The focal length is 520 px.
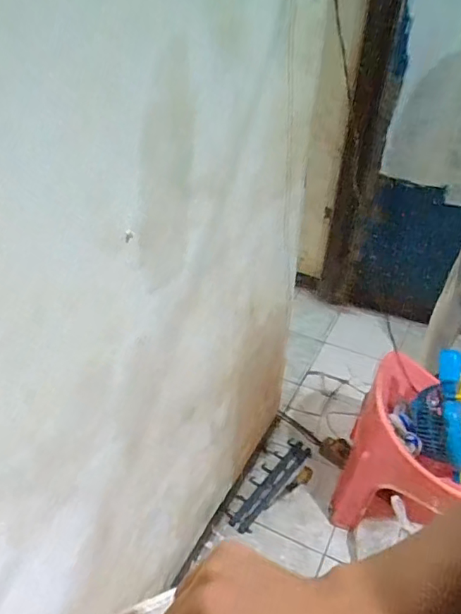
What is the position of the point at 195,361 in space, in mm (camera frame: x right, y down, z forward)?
(-74, 116, 1088)

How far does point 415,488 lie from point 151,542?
31.10 inches

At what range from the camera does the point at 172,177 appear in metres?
0.834

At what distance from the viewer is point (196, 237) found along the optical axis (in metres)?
0.975

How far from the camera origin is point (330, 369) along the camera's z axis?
2.138 metres

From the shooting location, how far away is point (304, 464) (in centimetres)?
171.2

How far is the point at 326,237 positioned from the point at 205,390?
1.431m

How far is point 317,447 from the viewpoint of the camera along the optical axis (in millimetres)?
1779

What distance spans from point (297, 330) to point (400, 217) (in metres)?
0.646

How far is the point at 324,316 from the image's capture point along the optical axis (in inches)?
95.95

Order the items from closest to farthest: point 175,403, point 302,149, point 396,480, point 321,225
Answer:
1. point 175,403
2. point 302,149
3. point 396,480
4. point 321,225

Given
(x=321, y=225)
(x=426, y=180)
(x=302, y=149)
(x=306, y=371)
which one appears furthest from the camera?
(x=321, y=225)

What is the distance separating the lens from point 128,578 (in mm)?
1062

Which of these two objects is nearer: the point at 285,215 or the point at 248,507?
the point at 285,215

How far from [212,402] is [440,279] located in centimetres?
174.8

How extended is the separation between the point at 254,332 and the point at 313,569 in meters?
0.717

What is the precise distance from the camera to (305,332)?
2.305m

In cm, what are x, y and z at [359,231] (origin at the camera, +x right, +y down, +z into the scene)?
(56.5, -33.1, 226.8)

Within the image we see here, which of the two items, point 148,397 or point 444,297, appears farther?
point 444,297

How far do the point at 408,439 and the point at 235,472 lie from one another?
0.464 meters

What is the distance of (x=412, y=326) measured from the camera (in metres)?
2.516

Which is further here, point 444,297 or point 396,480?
point 444,297

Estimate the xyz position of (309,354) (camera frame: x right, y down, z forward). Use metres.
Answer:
(0.337, 0.201, 2.201)
